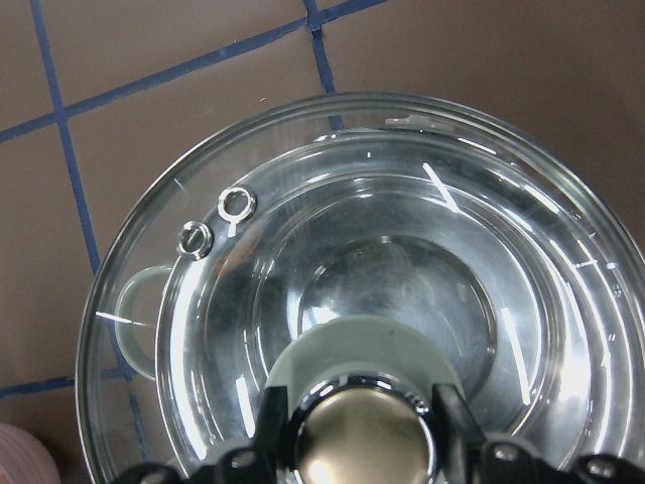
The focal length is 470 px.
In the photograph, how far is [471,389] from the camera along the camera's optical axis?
256 mm

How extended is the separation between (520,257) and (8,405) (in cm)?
49.4

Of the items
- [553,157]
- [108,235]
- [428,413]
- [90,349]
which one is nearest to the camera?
[428,413]

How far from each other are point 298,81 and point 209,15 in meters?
0.095

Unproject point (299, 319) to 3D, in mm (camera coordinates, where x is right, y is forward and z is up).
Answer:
(-16, 254, -44)

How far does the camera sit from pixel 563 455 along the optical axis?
0.711 ft

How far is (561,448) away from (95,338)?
0.729 ft

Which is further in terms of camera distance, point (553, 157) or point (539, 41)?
point (539, 41)

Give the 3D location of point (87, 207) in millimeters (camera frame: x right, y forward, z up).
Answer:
(-216, 417, 28)

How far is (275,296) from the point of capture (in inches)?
9.73

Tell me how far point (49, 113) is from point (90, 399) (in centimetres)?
31.9

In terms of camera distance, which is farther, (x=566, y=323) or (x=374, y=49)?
(x=374, y=49)

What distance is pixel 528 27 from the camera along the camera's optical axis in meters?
0.320

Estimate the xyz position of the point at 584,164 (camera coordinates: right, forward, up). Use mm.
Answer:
(174, 317, 51)

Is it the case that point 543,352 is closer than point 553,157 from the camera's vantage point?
No

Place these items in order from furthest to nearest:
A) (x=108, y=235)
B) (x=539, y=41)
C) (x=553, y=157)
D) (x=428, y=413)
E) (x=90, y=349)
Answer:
(x=108, y=235)
(x=539, y=41)
(x=90, y=349)
(x=553, y=157)
(x=428, y=413)

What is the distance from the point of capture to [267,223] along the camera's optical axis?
0.230 meters

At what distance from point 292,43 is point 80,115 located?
20.4cm

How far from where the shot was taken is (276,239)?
0.236 metres

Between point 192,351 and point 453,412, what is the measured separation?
0.149m

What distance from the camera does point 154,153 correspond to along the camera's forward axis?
397mm

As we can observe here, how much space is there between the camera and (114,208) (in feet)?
1.346

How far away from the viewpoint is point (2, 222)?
442 millimetres
